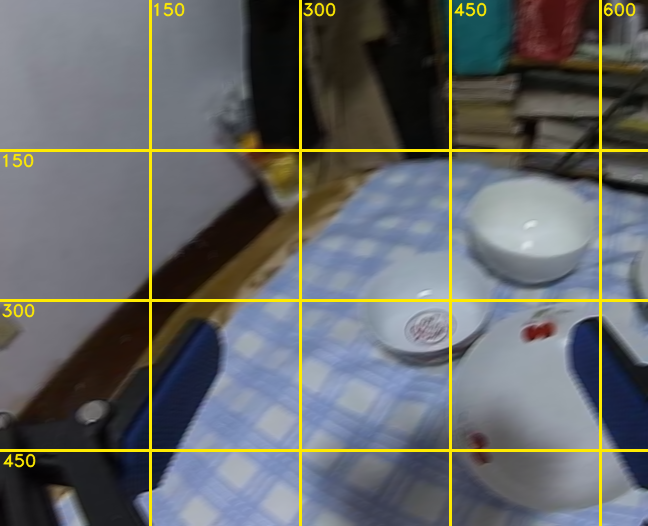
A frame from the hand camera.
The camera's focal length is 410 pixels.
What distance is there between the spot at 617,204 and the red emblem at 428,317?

About 30.2 centimeters.

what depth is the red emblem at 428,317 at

About 38.6 centimeters.

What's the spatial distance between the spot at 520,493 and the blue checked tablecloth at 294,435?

About 19.0 centimeters.

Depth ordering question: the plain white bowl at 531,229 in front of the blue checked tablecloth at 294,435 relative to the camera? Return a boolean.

False

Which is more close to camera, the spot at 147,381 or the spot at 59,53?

The spot at 147,381.

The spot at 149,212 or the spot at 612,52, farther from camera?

The spot at 149,212.

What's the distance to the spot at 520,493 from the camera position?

About 24.3 centimeters.

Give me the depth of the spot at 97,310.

About 106.5 centimeters.

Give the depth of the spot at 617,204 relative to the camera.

About 43.0 centimeters.

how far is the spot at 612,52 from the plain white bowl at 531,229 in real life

About 74.0 centimeters.

